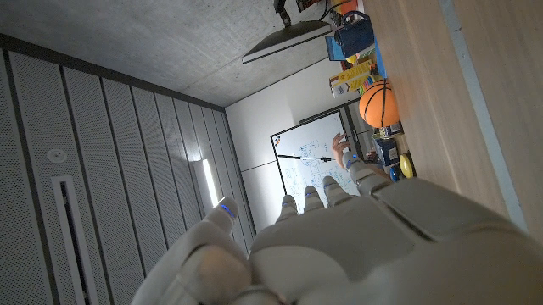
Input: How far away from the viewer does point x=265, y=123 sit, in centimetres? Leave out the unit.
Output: 251.1
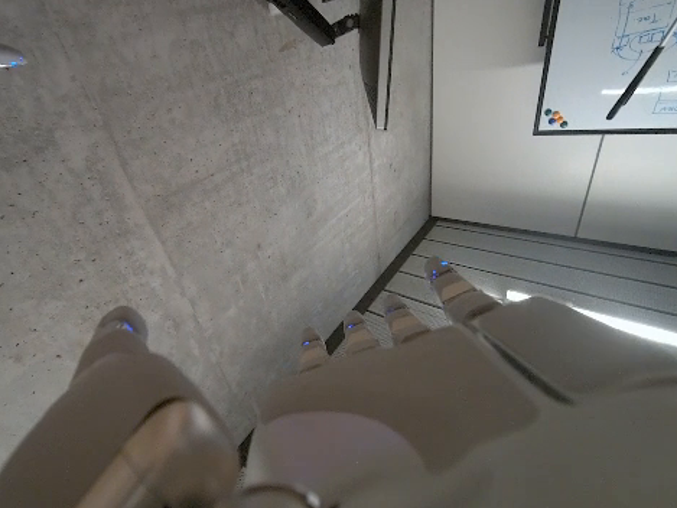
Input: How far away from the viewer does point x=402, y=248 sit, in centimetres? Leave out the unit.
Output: 238.4
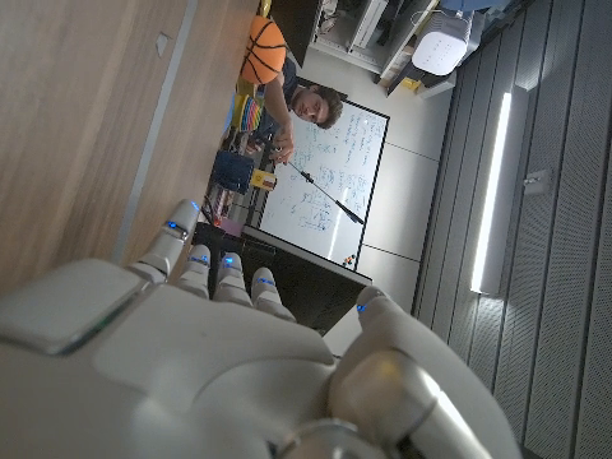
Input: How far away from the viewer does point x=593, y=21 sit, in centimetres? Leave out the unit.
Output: 156.6
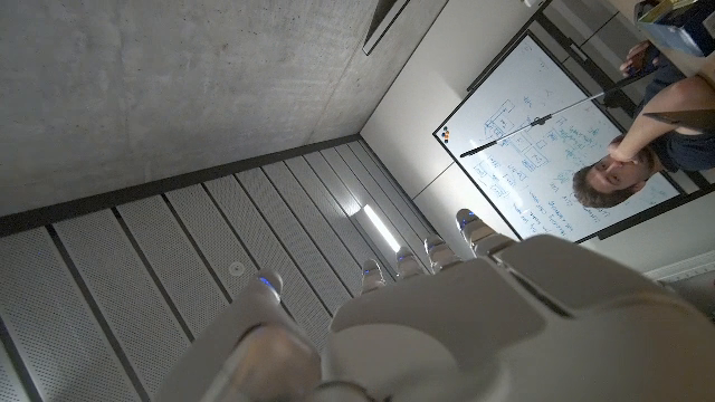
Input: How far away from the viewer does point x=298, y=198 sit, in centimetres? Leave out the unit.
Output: 181.3
